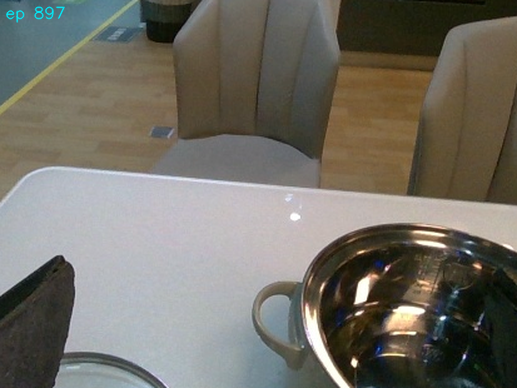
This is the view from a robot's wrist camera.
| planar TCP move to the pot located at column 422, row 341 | Right 17.0 cm, then down 29.9 cm |
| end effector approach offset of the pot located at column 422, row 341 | 24.7 cm |
